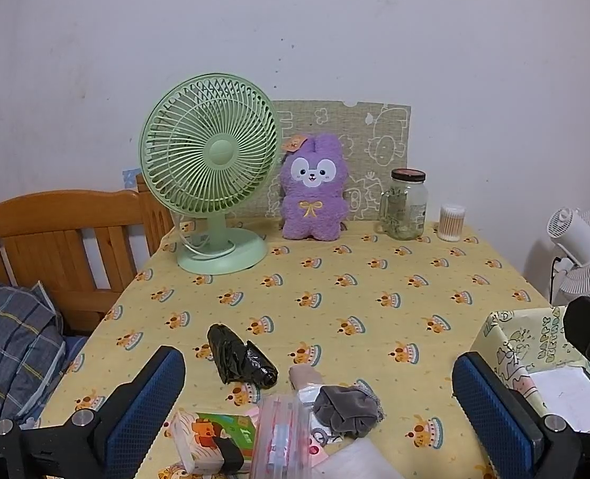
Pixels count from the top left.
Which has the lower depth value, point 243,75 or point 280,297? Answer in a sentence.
For point 243,75 versus point 280,297, closer to the camera is point 280,297.
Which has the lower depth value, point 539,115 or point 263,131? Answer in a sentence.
For point 539,115 versus point 263,131, closer to the camera is point 263,131.
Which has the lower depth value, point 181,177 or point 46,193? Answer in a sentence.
For point 181,177 versus point 46,193, closer to the camera is point 181,177.
